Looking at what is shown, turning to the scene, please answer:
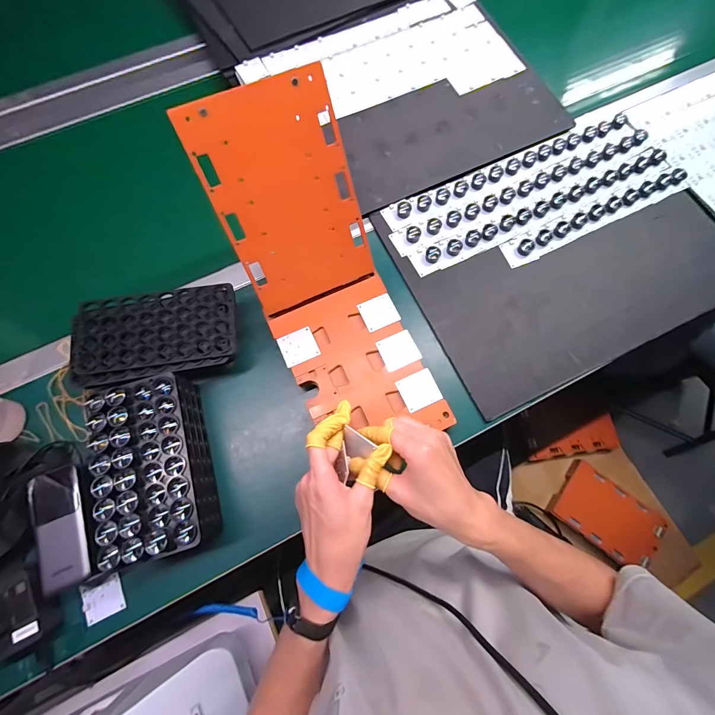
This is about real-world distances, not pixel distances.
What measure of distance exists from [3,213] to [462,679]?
1.13 metres

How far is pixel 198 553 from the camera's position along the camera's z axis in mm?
429

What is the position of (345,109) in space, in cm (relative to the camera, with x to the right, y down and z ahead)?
(-2.0, -41.8, 59.1)

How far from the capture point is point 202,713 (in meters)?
0.45

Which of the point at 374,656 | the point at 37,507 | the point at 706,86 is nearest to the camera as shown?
the point at 374,656

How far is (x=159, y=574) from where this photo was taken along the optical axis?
0.42 meters

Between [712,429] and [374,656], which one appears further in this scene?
[712,429]

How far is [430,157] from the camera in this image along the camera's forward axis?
1.892ft

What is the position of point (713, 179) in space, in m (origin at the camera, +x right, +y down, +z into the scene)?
(0.575, -0.287, 0.565)

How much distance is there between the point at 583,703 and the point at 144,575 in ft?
1.46

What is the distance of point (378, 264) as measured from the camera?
545 millimetres

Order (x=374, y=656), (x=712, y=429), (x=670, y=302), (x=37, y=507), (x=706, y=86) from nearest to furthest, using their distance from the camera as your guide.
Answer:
(x=374, y=656) → (x=37, y=507) → (x=670, y=302) → (x=706, y=86) → (x=712, y=429)

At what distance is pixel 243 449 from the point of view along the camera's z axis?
1.515 ft

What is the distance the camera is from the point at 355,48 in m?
0.63

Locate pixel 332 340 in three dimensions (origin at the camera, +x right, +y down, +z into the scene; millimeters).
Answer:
(-34, -24, 472)

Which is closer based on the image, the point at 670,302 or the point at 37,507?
the point at 37,507

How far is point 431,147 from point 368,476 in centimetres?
53.6

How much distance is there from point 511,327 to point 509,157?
29.6cm

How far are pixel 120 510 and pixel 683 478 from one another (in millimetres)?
1437

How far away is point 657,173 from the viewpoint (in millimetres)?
572

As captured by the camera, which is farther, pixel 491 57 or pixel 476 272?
pixel 491 57

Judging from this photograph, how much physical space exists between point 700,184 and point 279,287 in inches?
27.13

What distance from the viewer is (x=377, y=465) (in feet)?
1.13
